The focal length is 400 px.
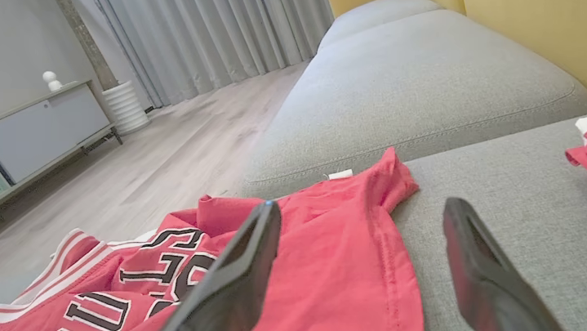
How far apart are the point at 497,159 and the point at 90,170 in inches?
110.81

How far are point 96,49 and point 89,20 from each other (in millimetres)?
435

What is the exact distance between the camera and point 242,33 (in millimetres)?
3739

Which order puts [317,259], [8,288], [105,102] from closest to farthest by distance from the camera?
1. [317,259]
2. [8,288]
3. [105,102]

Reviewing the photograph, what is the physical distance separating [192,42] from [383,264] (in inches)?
154.28

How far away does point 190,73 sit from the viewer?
3971 mm

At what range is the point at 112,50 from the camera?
3.778 metres

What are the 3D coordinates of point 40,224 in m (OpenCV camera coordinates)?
(-1.191, 0.283, 2.082)

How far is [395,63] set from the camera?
2.681 feet

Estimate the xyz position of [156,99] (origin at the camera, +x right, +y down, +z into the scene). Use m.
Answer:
(-1.297, -0.631, 4.135)

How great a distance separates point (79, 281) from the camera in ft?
1.209

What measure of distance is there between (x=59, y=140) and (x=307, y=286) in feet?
9.127

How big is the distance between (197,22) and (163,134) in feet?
4.347

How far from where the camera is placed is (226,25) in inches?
146.84

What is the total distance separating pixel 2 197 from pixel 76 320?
91.54 inches

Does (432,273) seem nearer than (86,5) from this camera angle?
Yes

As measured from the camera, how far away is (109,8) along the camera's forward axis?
150.82 inches

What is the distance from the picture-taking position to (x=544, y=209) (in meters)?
0.248

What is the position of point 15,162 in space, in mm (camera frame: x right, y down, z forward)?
(-1454, -14, 2341)

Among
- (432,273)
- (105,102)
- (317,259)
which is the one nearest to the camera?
(432,273)

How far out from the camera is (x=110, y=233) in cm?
163.6

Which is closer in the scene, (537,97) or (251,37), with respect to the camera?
(537,97)

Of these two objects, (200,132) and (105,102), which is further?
(105,102)
